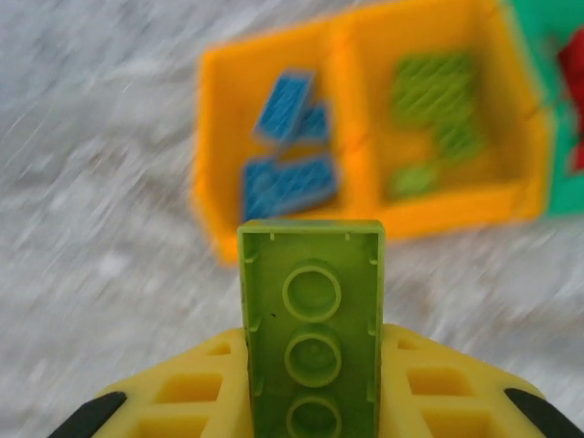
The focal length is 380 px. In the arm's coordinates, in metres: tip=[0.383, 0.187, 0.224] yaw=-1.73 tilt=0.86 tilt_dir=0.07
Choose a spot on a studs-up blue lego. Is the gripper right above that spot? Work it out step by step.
Studs-up blue lego: at (279, 188)
Going straight down, the gripper lands at: (313, 349)
Gap right in the image ≈ -0.068 m
Gap up in the image ≈ 0.125 m
Image right, in the arm's axes = (cos(yaw), sin(yaw)) = (cos(-1.73), sin(-1.73)) = (-0.159, -0.987)
Image up, in the arm's axes = (-sin(yaw), cos(yaw)) = (0.987, -0.159)
Move = gap right * image right + gap up * image up = -0.068 * (-0.159, -0.987) + 0.125 * (0.987, -0.159) = (0.134, 0.047) m
New position = tip + move = (0.383, 0.187) + (0.134, 0.047) = (0.517, 0.234) m
Distance to move = sqrt(0.134^2 + 0.047^2) = 0.142 m
Lined up (within 0.02 m)? 0.142 >= 0.02, so no
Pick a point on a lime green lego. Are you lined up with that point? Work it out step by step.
Lime green lego: at (311, 273)
Going straight down, the gripper lands at: (313, 349)
Gap right in the image ≈ 0.006 m
Gap up in the image ≈ 0.014 m
Image right, in the arm's axes = (cos(yaw), sin(yaw)) = (cos(-1.73), sin(-1.73)) = (-0.159, -0.987)
Image up, in the arm's axes = (-sin(yaw), cos(yaw)) = (0.987, -0.159)
Move = gap right * image right + gap up * image up = 0.006 * (-0.159, -0.987) + 0.014 * (0.987, -0.159) = (0.013, -0.008) m
New position = tip + move = (0.383, 0.187) + (0.013, -0.008) = (0.396, 0.179) m
Distance to move = sqrt(0.013^2 + (-0.008)^2) = 0.015 m
Lined up (within 0.02 m)? 0.015 < 0.02, so yes
